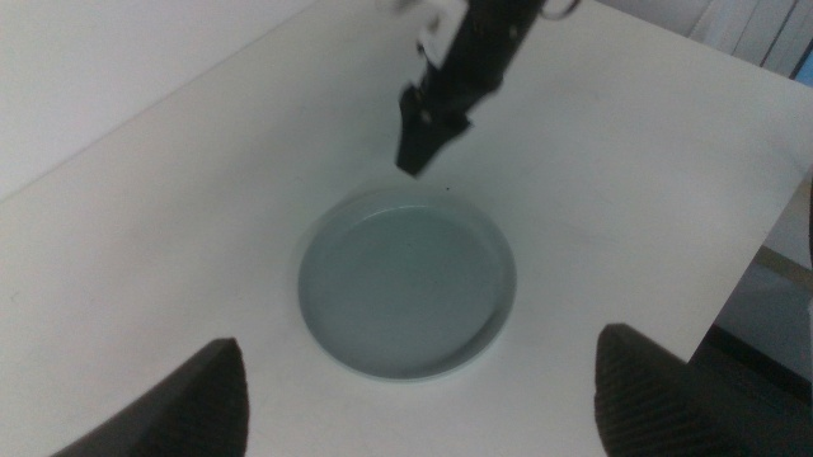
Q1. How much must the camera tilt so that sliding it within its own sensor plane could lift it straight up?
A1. About 52°

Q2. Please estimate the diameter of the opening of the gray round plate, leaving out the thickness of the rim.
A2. About 7.1 in

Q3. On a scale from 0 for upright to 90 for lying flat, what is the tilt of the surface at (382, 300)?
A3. About 87°

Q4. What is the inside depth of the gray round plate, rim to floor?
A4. About 0.5 in

